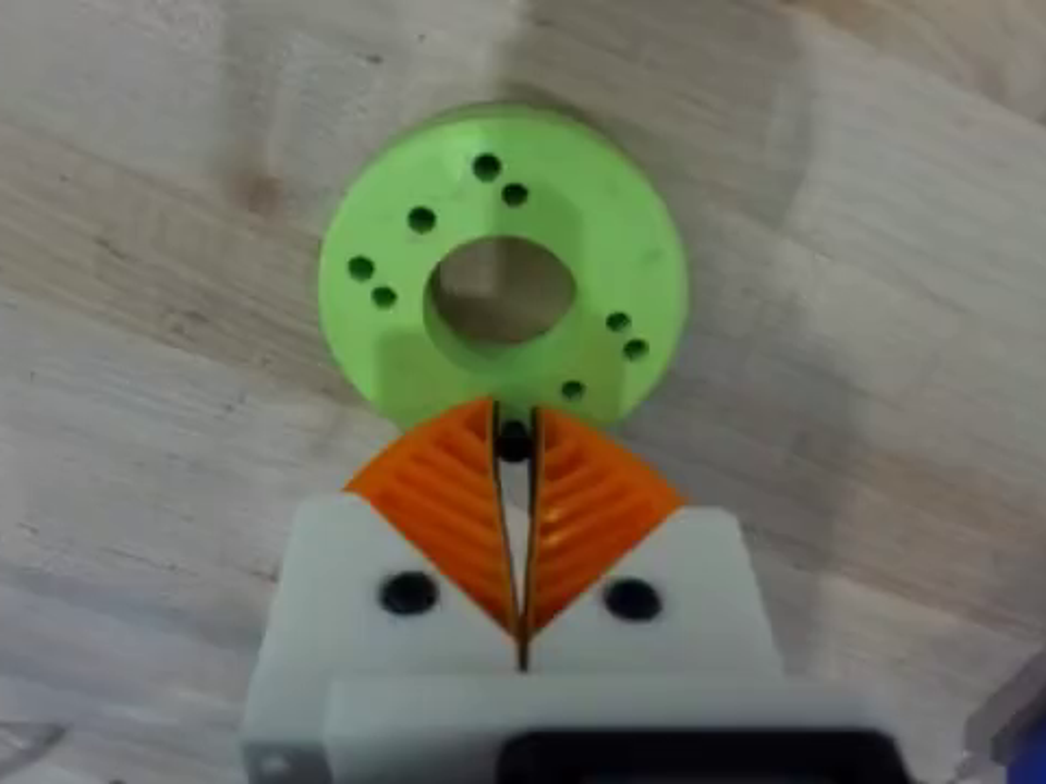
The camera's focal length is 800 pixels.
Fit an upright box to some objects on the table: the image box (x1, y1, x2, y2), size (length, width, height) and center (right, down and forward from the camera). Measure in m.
green ring disc: [318, 105, 686, 427]; [0.086, 0.074, 0.025]; [-0.005, -0.031, 0.192] m

